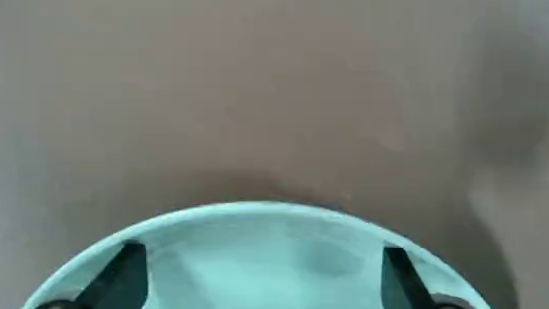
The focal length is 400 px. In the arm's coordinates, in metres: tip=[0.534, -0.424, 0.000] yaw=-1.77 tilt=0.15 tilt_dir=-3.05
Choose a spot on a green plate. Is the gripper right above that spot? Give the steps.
Green plate: at (266, 291)
Going straight down, the gripper lands at: (267, 251)
Error right in the image ≈ 0.000 m
Error up in the image ≈ -0.015 m
Image right, in the arm's axes = (cos(yaw), sin(yaw)) = (cos(-1.77), sin(-1.77)) = (-0.198, -0.980)
Image up, in the arm's axes = (-sin(yaw), cos(yaw)) = (0.980, -0.198)
Move = error right * image right + error up * image up = 0.000 * (-0.198, -0.980) + (-0.015) * (0.980, -0.198) = (-0.015, 0.003) m
New position = tip + move = (0.534, -0.424) + (-0.015, 0.003) = (0.519, -0.421) m
Distance to move = sqrt((-0.015)^2 + 0.003^2) = 0.015 m
Lined up (within 0.02 m)? 0.015 < 0.02, so yes
